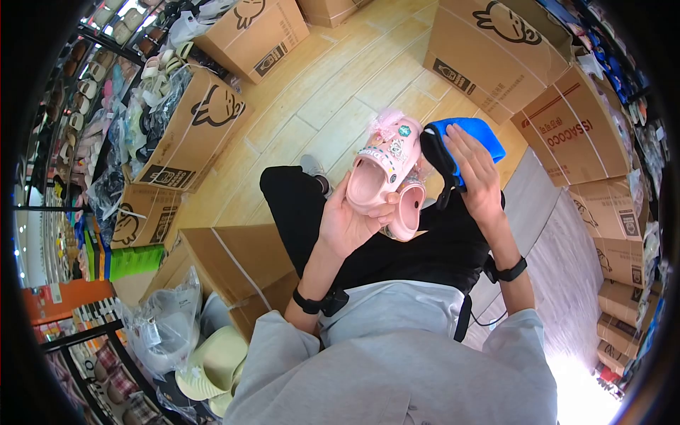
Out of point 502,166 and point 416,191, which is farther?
point 502,166

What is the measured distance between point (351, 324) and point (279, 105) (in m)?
1.29

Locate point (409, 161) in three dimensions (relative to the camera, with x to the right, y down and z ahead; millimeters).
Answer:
(94, -82, 299)

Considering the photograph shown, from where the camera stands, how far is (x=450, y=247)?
0.53m

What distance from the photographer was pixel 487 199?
27.1 cm

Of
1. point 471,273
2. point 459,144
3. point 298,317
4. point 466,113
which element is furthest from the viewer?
point 466,113

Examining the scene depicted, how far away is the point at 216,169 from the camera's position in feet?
4.20

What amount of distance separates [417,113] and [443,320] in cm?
105.8

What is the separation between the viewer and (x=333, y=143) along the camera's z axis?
111.8cm

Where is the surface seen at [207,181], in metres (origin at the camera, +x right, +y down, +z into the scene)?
(-0.944, -0.249, 1.269)

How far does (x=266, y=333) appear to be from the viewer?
12.82 inches

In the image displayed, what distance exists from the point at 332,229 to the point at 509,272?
0.33 meters

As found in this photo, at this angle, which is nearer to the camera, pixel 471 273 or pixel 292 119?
pixel 471 273

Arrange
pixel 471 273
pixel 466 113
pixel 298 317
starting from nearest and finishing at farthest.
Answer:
pixel 298 317 → pixel 471 273 → pixel 466 113

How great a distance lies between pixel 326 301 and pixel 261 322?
13.9cm

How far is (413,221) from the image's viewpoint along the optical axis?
0.37 m

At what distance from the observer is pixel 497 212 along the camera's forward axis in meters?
0.29

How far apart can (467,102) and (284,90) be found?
45.45 inches

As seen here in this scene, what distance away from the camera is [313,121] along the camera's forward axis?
117.7cm

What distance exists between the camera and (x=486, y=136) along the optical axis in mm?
284

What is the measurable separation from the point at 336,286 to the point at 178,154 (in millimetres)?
1094

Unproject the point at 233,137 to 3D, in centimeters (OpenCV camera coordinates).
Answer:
(-73.7, -53.6, 124.3)

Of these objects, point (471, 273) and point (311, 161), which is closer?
point (471, 273)
